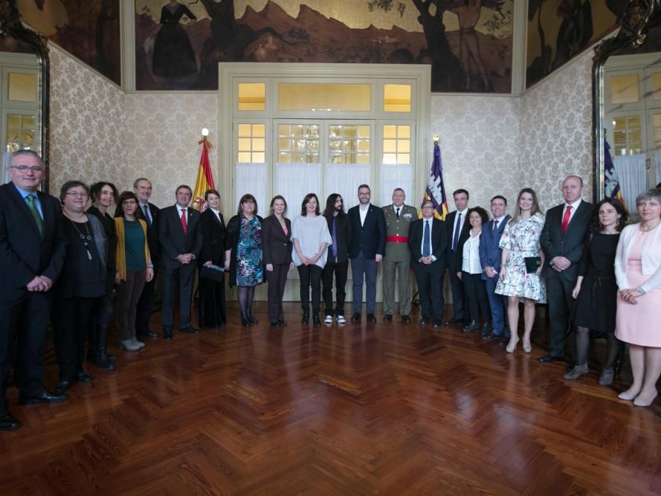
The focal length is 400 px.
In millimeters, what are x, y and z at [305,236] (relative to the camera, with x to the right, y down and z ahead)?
(-319, -141, 5066)

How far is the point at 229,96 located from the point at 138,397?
5273mm

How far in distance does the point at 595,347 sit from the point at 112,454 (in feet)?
15.2

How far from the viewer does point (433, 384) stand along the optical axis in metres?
3.25

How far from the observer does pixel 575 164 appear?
210 inches

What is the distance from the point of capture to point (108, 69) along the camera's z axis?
20.4ft

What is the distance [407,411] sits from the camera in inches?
108

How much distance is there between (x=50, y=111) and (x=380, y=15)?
5.09 metres

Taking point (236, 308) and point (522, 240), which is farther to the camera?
point (236, 308)

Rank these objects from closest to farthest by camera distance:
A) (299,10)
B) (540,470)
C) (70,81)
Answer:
(540,470) → (70,81) → (299,10)

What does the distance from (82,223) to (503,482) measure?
10.7 ft

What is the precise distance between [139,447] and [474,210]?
4.17 meters

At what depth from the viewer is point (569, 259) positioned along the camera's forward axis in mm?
3662

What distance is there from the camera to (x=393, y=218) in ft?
17.7

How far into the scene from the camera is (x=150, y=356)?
3.86 m

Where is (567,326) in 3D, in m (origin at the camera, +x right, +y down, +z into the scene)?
(2.29, 0.76, 3.94)

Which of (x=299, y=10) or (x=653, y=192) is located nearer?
(x=653, y=192)

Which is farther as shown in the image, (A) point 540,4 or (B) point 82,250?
(A) point 540,4

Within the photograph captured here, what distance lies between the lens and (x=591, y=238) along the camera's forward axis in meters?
3.47

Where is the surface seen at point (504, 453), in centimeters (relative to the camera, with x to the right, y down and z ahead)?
(96, 114, 225)

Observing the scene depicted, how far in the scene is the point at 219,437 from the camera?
7.77 ft

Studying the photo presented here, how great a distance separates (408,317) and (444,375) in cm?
191

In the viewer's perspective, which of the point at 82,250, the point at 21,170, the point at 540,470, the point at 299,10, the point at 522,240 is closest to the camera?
the point at 540,470
